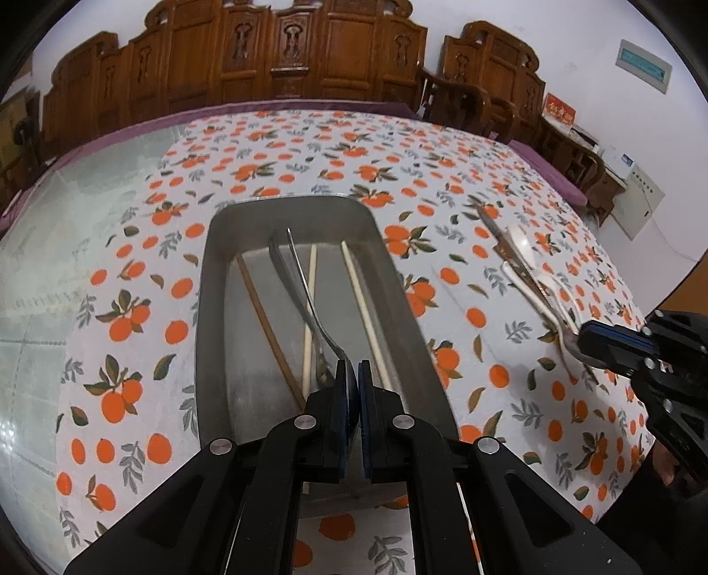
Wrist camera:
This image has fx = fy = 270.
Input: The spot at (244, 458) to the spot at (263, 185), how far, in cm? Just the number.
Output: 30.5
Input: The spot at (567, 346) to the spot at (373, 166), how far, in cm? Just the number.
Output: 34.1
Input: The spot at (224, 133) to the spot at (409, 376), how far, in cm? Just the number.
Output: 50.2
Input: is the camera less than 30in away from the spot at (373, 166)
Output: Yes.
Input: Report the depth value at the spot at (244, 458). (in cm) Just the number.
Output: 6.7
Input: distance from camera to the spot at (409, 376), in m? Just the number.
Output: 0.170
